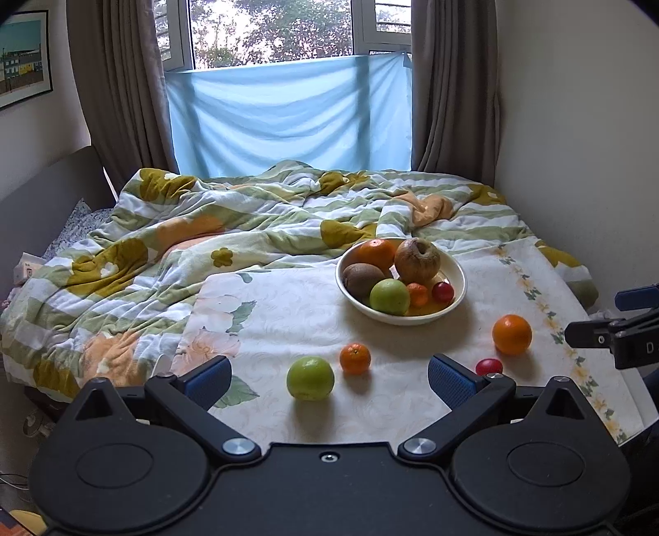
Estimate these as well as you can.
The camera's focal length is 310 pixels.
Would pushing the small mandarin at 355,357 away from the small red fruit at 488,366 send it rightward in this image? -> no
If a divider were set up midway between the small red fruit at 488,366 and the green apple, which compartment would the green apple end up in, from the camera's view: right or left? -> left
